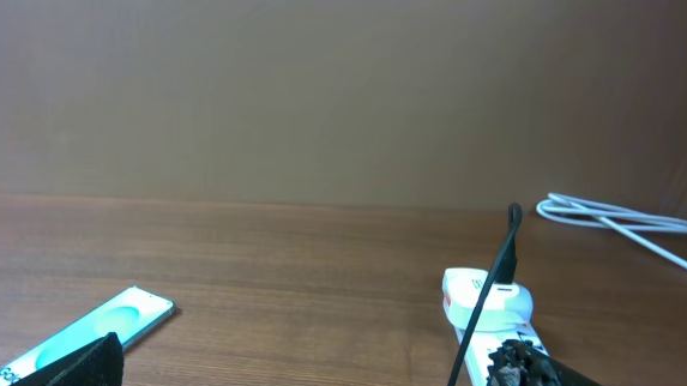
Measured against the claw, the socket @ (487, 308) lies right.
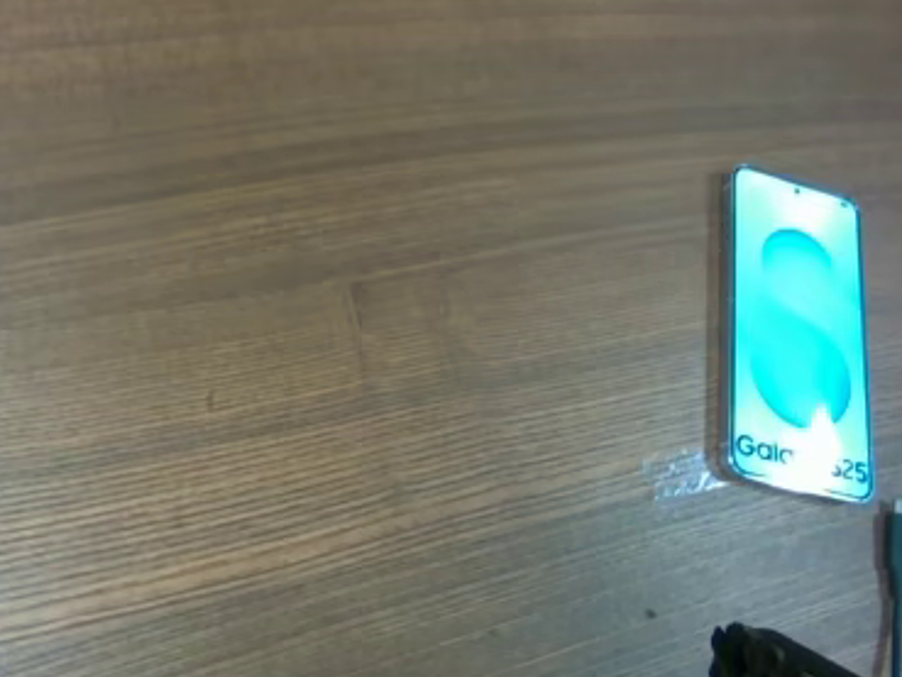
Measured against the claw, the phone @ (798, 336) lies right.
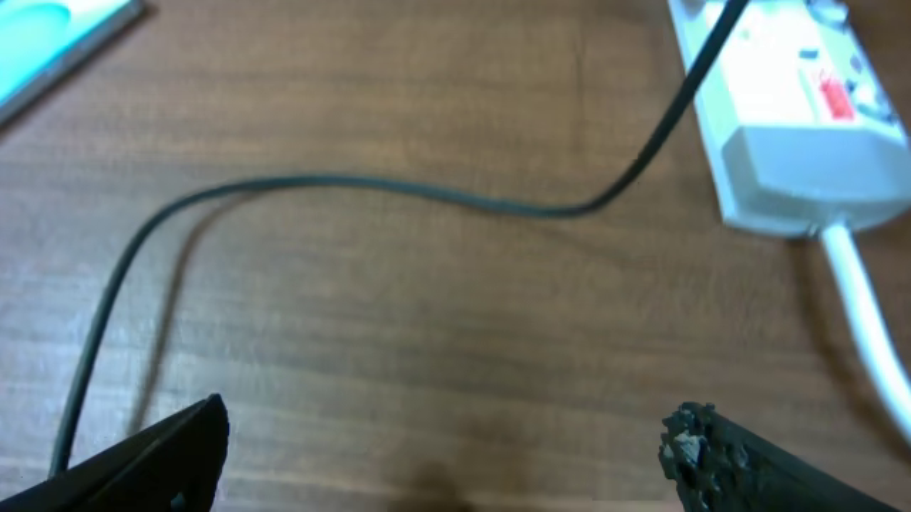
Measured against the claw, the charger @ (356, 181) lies left.
